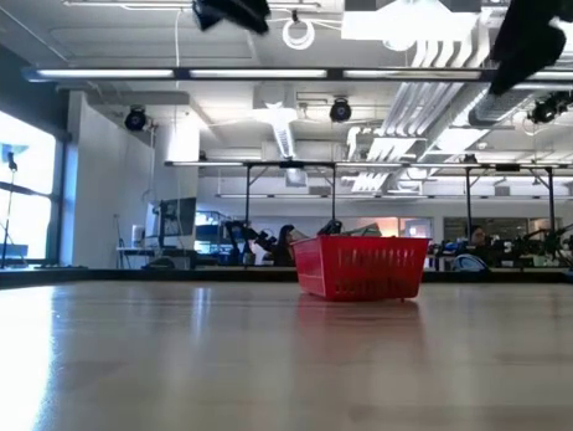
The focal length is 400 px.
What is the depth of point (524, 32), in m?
0.34
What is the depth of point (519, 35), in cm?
33.8
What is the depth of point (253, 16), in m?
0.41
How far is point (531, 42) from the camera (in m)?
0.43
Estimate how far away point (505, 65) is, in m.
0.43
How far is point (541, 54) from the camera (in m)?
0.42
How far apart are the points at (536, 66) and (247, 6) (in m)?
0.30
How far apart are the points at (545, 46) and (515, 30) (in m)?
0.14
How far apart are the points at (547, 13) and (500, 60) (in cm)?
4.6
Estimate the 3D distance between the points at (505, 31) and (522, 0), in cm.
2.6
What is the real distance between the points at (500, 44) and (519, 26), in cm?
1.8
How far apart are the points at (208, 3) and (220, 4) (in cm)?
1.3
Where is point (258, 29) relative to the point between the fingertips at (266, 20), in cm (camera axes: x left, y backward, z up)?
0.9, -1.4, -0.2
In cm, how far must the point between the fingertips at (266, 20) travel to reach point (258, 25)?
1.7
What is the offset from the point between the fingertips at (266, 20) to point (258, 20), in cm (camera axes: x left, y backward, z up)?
0.9, -1.5, 0.8
